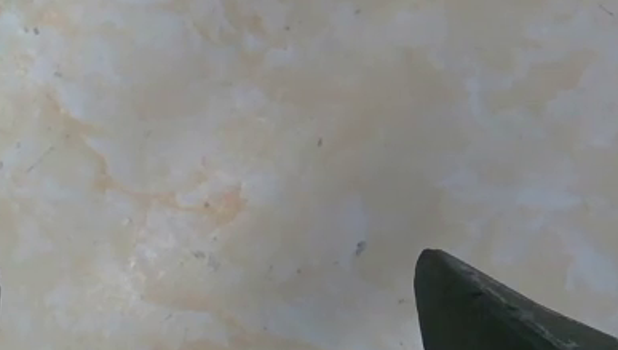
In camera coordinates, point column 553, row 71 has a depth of 274 mm.
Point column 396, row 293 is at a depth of 275 mm.
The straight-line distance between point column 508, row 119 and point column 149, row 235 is 150 mm.
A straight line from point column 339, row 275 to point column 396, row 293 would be 23 mm long.
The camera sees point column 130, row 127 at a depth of 284 mm.
